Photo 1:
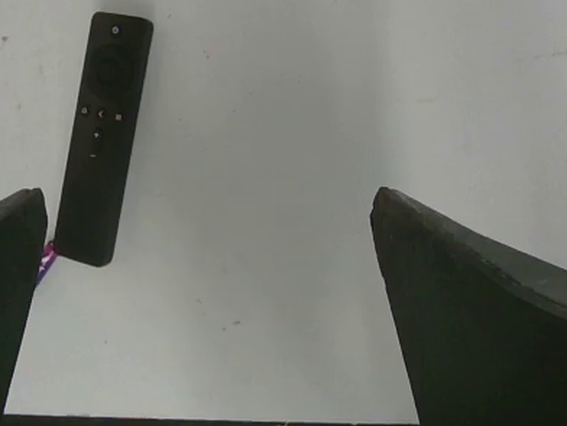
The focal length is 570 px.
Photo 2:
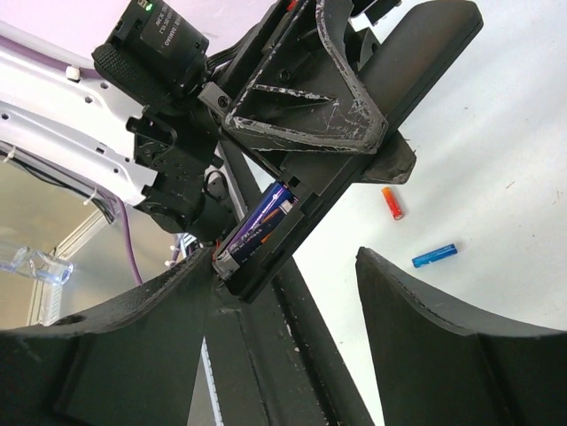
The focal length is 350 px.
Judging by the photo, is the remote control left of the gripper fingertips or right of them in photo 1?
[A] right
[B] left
[B]
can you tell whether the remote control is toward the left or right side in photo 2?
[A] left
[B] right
[B]
